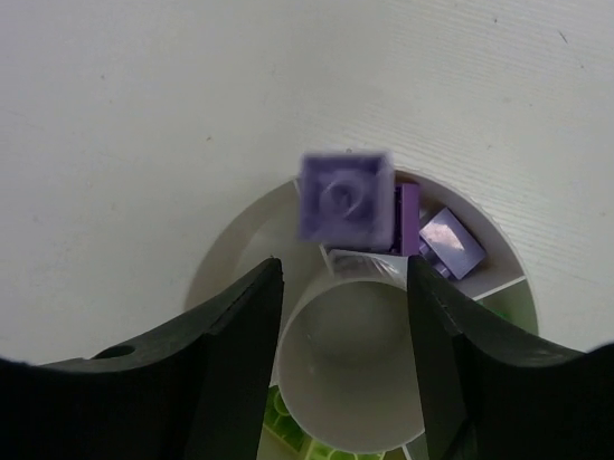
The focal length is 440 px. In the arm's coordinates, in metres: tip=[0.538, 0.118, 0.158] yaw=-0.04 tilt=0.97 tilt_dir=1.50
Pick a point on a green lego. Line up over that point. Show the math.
Green lego: pixel (319, 458)
Where the gripper would land: (344, 265)
Gap right in the picture ≈ -0.011 m
Gap up in the picture ≈ -0.082 m
Picture right, in the arm's axes = (cos(yaw), sin(yaw)) = (cos(-0.04), sin(-0.04)) = (0.999, -0.040)
Picture up, in the arm's axes = (-sin(yaw), cos(yaw)) = (0.040, 0.999)
Move = gap right · picture right + gap up · picture up = -0.011 · (0.999, -0.040) + (-0.082) · (0.040, 0.999) = (-0.014, -0.081) m
Target = tip + move = (0.538, 0.118) + (-0.014, -0.081) = (0.524, 0.037) m
Distance to move = √((-0.014)² + (-0.081)²) = 0.082 m
Already lined up (within 0.02 m)? 0.082 ≥ 0.02, so no
